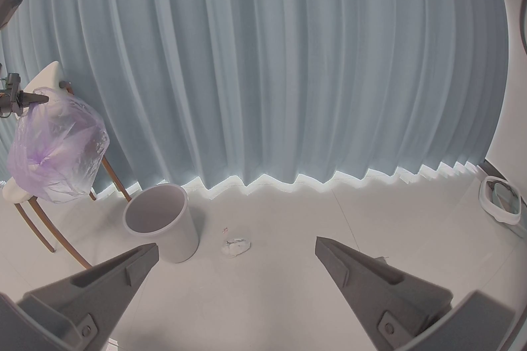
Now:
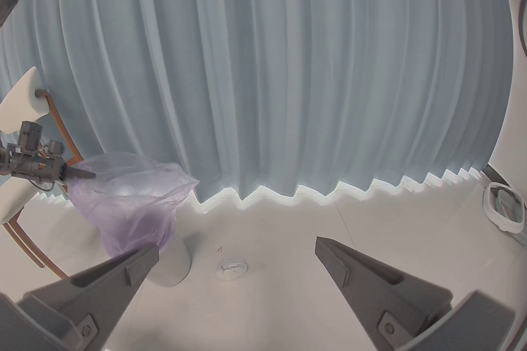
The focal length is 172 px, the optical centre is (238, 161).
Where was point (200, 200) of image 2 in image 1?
[208, 186]
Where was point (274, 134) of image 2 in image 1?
[275, 126]
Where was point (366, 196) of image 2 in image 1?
[362, 185]
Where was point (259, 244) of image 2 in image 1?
[261, 225]
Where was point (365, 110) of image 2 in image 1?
[357, 104]
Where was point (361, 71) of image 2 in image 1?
[352, 68]
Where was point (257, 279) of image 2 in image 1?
[259, 255]
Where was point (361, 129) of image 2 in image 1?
[354, 120]
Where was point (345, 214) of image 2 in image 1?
[341, 200]
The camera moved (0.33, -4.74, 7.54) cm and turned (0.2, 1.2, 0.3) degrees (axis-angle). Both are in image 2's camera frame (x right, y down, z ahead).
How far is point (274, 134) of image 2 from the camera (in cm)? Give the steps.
Match in image 1: (275, 126)
Lens distortion: small
With the camera's turn undone = (275, 126) rotated by (-0.2, -1.2, -0.3) degrees = (271, 127)
Shift in y = 127 − 134 = -7 px, too small to triangulate
Depth by eye ≈ 65.5 cm
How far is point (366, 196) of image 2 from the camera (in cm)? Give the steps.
Match in image 1: (362, 185)
Lens distortion: too large to triangulate
Depth by eye ≈ 72.5 cm
